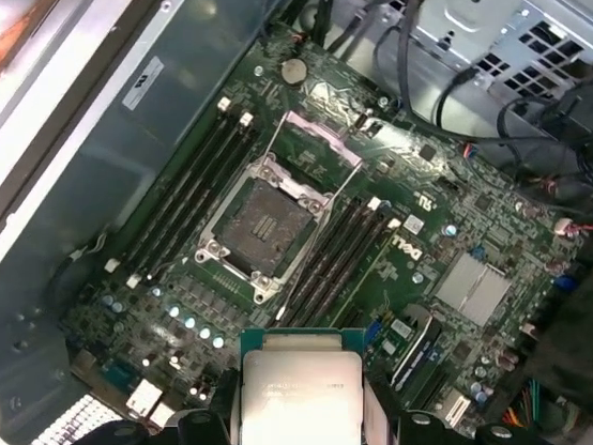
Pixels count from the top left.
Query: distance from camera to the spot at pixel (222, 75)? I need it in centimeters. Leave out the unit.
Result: 32.2
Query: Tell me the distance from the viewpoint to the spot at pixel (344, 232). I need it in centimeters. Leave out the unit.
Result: 33.1
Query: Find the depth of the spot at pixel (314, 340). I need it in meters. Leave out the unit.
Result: 0.159
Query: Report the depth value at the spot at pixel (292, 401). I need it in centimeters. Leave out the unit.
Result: 15.0
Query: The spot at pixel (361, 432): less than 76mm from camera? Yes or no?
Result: no
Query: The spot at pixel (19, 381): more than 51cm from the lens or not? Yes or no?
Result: no
